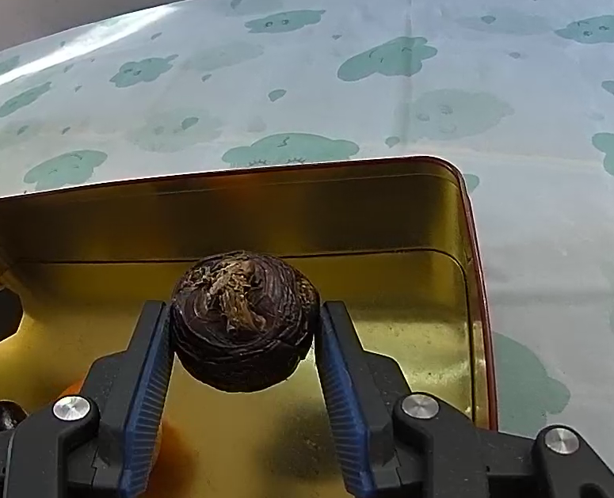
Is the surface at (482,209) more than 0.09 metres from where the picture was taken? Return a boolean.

true

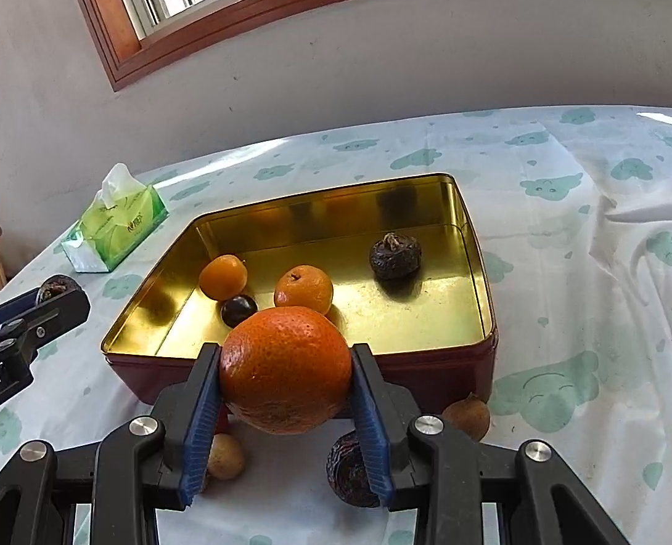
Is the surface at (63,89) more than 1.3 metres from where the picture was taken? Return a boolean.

false

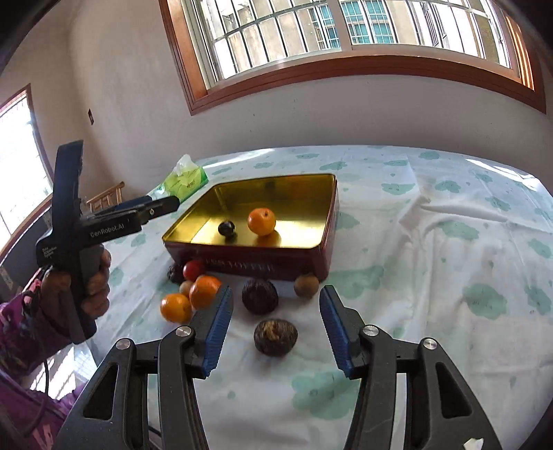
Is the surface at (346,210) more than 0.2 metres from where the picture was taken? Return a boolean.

true

